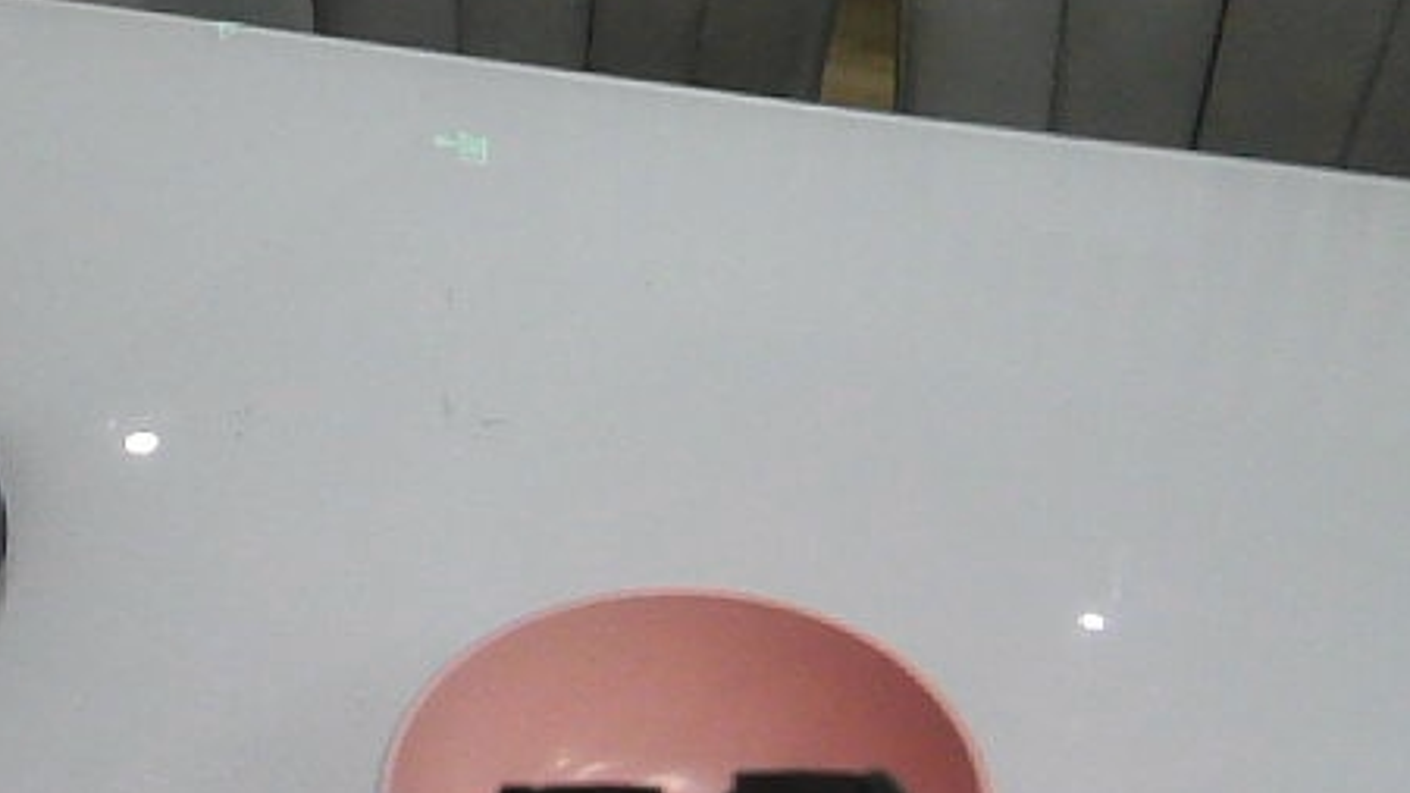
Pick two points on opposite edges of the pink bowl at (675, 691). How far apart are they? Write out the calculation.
True size ~ 13.6 cm
Edges: (387, 774), (954, 717)
Size in the image = sqrt((954 - 387)**2 + (774 - 717)**2) = 570 px
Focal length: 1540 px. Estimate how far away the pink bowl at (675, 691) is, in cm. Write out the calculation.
Distance from the camera = focal length * true size / size in the image = 1540 * 13.6 / 570 = 36.7 cm
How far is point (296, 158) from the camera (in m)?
0.802
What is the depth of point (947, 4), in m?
1.182
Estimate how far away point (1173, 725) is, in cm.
45.4
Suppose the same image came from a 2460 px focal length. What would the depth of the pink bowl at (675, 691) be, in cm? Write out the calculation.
Distance from the camera = focal length * true size / size in the image = 2460 * 13.6 / 570 = 58.7 cm
